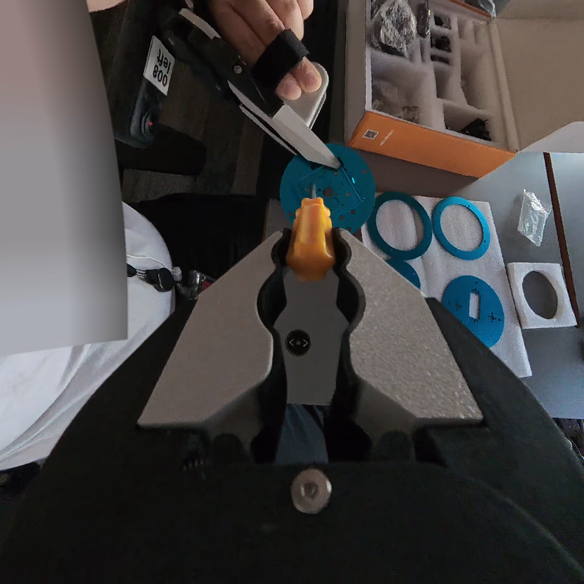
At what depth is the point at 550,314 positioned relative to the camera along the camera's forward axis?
1.858 ft

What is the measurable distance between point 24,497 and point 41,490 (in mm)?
492

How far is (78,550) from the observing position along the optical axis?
0.166 ft

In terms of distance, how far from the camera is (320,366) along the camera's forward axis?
454 mm

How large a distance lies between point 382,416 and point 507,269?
62.1cm

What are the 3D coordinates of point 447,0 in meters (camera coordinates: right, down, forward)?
(0.302, -0.564, 0.566)

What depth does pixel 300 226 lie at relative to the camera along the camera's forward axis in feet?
0.42

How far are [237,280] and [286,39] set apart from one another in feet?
0.67

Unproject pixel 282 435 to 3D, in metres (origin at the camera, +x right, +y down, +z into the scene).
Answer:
(-0.011, 0.234, 0.576)

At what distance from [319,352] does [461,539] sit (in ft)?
1.36

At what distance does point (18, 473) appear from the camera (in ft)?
1.55

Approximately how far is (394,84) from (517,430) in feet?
2.16

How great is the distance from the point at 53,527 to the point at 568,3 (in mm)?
950

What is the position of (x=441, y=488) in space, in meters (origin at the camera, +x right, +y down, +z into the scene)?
(0.023, 0.030, 0.052)

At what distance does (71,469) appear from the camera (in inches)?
2.48

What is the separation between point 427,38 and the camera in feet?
1.79

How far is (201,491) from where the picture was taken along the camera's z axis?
54 mm

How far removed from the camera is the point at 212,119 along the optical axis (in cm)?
127.0
